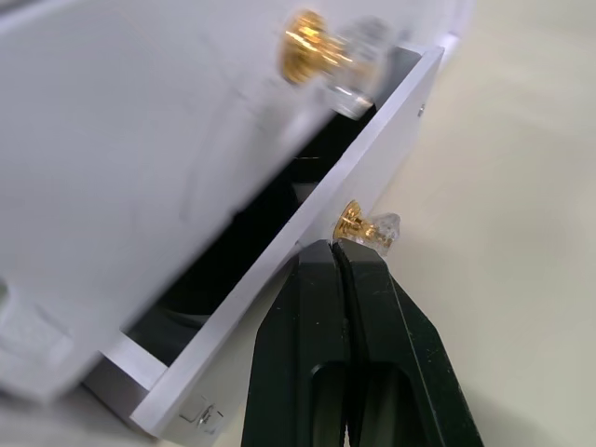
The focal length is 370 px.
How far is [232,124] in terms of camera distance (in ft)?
0.26

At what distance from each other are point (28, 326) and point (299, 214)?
56 mm

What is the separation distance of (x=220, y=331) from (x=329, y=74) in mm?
60

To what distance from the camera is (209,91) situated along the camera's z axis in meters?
0.07

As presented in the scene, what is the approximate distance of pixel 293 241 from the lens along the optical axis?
0.09 metres

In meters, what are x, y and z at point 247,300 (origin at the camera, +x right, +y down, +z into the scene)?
(-0.011, 0.017, 0.078)

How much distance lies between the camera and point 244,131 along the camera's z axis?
83 millimetres

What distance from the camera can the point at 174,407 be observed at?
0.230 feet

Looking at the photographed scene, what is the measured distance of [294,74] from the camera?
83 mm

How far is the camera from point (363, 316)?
6.3 centimetres

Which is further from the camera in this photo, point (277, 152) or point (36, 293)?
point (277, 152)

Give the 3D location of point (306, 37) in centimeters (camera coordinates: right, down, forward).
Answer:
(0.2, -3.7, 7.5)

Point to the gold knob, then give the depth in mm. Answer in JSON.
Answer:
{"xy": [359, 226], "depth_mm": 110}

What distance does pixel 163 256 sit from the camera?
0.254 feet

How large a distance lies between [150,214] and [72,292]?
1.9 cm

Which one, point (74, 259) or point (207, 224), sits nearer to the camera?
point (74, 259)

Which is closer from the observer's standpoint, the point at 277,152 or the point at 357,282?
the point at 357,282

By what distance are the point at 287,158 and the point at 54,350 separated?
68 millimetres
